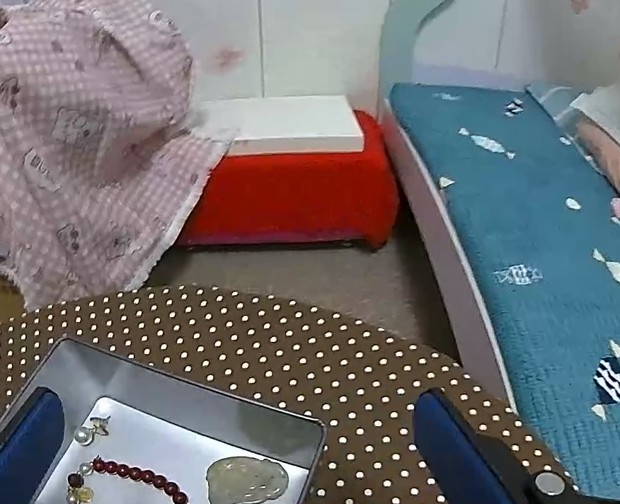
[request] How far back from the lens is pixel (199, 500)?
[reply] About 20.1 centimeters.
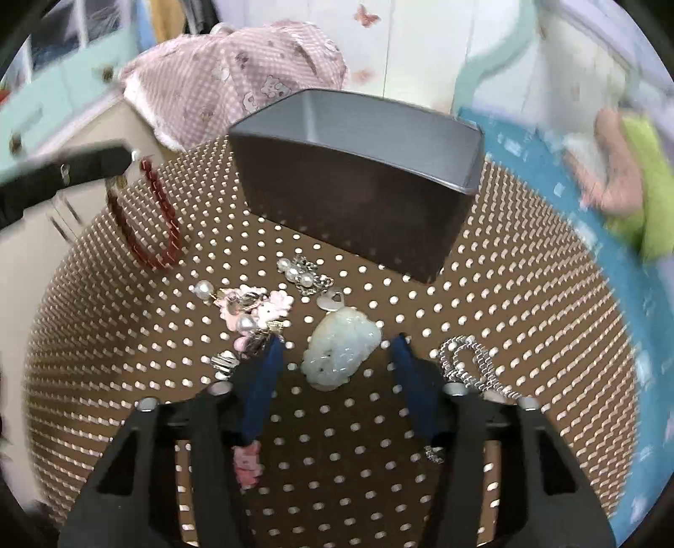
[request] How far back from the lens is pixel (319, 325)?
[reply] About 12.7 centimeters.
